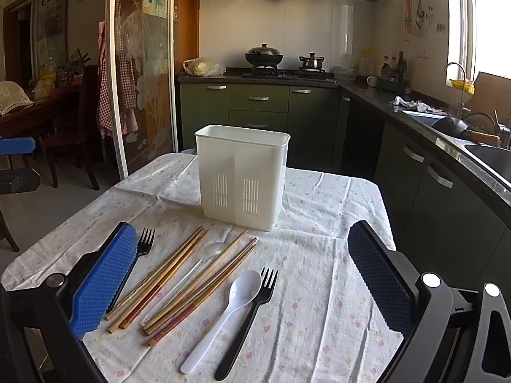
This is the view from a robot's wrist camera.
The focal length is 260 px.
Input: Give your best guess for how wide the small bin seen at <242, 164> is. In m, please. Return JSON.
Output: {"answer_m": 0.138}
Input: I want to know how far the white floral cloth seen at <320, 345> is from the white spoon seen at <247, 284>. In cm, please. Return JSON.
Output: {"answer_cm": 12.7}
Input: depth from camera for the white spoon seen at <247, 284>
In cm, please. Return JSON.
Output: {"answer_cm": 31.3}
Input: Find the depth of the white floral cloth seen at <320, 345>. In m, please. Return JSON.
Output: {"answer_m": 0.223}
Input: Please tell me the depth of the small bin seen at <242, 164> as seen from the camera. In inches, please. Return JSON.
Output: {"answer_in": 15.3}
